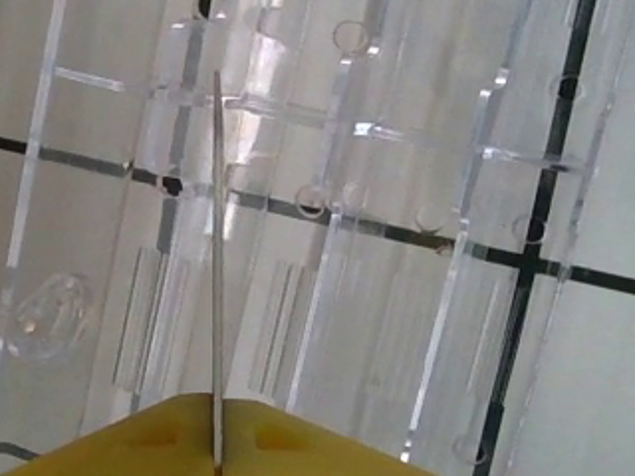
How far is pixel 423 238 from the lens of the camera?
21.8cm

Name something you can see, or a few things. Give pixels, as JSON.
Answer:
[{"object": "clear tray", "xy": [362, 72]}]

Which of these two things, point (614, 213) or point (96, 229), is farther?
point (96, 229)

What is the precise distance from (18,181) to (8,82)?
32mm

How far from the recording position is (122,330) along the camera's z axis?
24.1 centimetres

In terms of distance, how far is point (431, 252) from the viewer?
0.218 meters

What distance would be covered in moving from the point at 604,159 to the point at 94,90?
0.143 m

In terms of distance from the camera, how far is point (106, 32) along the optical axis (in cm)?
22.7

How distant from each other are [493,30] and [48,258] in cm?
14.8

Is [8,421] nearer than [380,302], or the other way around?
[380,302]

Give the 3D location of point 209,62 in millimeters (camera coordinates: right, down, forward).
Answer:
(-31, -51, 222)

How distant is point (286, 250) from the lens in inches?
8.87

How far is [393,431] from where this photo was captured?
22.8 cm

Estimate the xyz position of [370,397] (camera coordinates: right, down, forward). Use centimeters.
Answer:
(1.4, 4.4, 22.8)

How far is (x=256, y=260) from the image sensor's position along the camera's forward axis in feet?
0.746

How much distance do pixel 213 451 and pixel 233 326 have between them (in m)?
0.155

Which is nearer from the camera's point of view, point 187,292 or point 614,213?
point 614,213

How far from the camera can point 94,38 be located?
0.228 m
